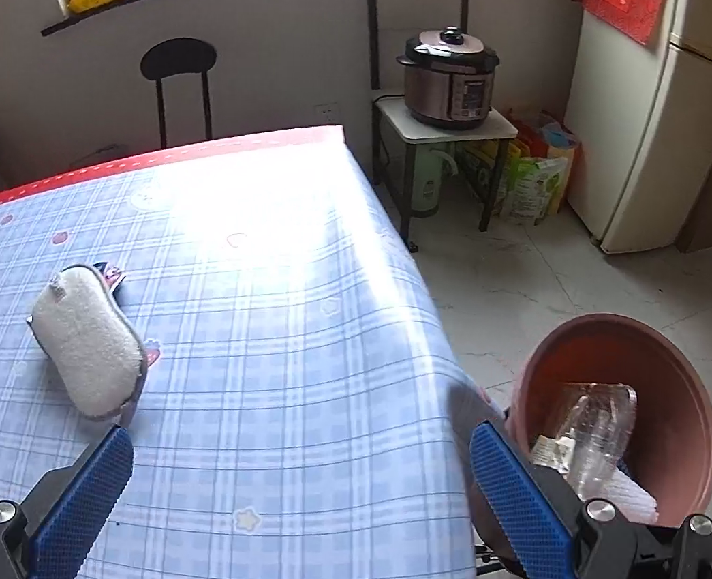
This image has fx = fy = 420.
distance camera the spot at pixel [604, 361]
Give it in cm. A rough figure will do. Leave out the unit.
41

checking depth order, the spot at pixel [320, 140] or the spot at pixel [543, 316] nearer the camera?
spot at pixel [320, 140]

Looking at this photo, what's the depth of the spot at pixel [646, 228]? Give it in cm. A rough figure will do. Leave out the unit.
133

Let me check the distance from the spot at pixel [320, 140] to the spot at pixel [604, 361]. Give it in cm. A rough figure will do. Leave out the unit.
47

